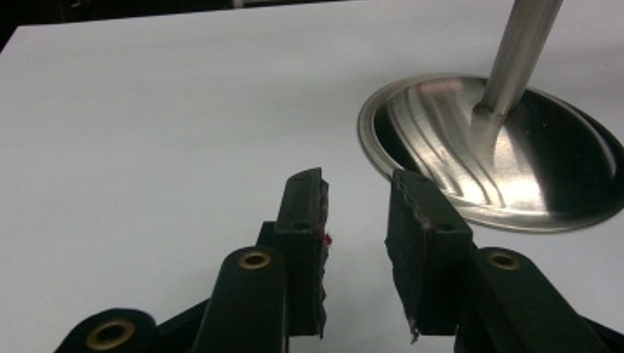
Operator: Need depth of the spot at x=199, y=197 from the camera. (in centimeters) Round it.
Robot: About 17 cm.
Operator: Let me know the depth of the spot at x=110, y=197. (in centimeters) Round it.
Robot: About 17 cm.
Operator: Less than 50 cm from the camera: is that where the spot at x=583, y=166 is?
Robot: Yes.
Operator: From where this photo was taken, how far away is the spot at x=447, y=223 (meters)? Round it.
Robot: About 0.07 m.
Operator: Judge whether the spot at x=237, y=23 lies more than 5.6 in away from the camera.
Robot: Yes.
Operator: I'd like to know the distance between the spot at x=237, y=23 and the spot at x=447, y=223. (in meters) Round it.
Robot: About 0.32 m.
